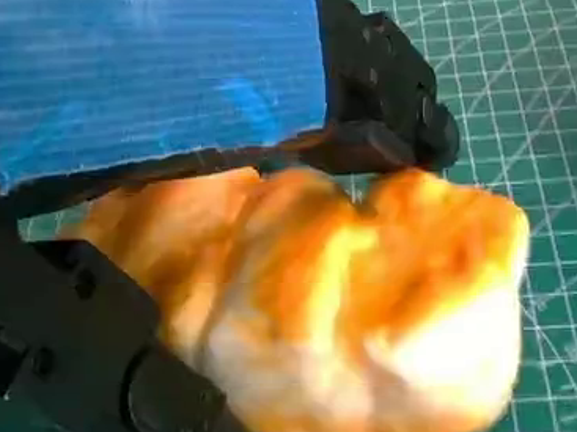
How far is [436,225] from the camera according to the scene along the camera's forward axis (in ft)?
0.368

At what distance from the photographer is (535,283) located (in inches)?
6.57

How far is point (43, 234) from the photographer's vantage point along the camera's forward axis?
20.4 centimetres

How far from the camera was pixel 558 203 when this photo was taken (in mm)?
180

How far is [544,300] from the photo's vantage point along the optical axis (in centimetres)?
16.3

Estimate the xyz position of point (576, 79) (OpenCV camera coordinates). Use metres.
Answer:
(0.098, -0.047, 0.205)

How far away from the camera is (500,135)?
197 mm

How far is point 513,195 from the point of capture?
7.23 inches

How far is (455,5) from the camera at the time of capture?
23.5 cm

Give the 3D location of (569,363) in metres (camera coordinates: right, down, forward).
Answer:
(0.073, 0.038, 0.153)
